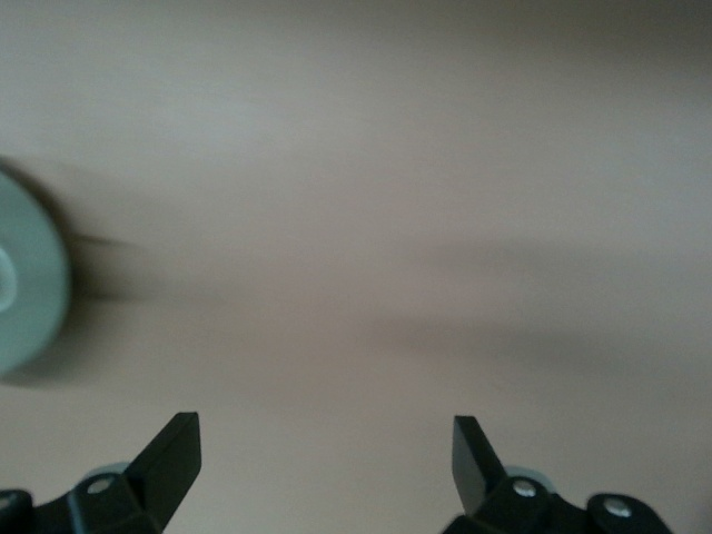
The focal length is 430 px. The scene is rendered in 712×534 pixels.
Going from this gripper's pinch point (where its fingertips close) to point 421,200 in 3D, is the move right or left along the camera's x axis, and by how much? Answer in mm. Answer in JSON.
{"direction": "right", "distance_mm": 74}

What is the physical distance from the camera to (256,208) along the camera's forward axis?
45.5cm

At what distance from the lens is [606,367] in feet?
1.524

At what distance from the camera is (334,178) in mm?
443

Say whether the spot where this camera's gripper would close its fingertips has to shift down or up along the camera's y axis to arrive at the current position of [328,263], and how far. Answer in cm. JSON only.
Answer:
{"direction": "up", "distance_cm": 6.6}

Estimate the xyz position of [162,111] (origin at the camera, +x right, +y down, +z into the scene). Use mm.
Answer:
(-202, -162, 440)

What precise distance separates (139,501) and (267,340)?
1.237ft

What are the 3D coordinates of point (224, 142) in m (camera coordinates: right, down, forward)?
(-0.139, -0.130, 0.442)

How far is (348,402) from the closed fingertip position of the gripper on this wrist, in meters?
0.344

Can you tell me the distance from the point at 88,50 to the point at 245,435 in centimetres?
45.1

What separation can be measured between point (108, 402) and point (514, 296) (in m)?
0.490

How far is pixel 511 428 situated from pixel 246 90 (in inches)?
18.29

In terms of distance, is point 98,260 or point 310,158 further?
point 98,260

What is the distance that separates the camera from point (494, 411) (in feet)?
1.589

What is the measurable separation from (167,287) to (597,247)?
0.463 metres

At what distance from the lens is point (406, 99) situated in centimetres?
42.1

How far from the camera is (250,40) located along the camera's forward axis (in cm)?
42.0

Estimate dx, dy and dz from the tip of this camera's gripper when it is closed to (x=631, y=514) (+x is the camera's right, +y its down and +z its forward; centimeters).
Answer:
(7.0, -0.7, -7.2)

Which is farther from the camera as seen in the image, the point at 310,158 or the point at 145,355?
the point at 145,355

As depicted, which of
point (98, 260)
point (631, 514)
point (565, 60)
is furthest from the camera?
point (98, 260)

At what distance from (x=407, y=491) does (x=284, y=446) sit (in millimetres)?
158

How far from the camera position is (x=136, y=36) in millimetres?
427

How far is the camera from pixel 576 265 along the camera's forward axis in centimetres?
44.3

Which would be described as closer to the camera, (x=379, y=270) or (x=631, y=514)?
(x=631, y=514)

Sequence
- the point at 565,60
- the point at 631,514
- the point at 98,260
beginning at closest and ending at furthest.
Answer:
the point at 631,514 → the point at 565,60 → the point at 98,260

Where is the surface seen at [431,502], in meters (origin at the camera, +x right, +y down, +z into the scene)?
(0.087, 0.282, 0.516)

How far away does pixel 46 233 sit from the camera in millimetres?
457
